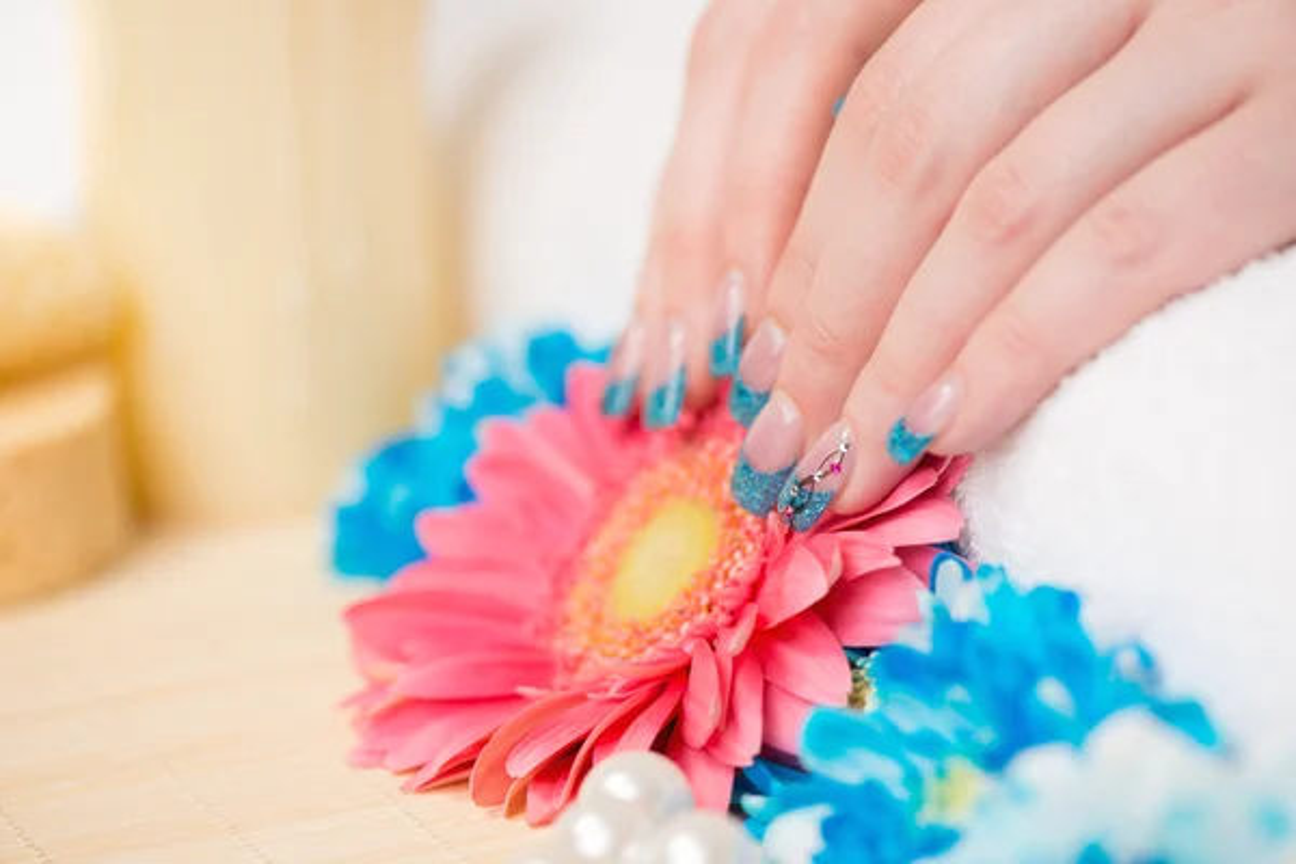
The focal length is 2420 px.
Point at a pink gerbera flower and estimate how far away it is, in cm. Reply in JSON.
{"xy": [623, 610], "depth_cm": 35.4}
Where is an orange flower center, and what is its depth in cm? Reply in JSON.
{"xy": [664, 560], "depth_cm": 35.2}
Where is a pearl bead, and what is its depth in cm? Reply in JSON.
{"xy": [640, 785], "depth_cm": 29.3}
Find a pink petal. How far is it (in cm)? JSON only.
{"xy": [428, 621], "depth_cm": 36.4}
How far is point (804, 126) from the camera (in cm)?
35.5
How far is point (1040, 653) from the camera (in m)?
0.288
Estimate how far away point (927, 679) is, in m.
0.293
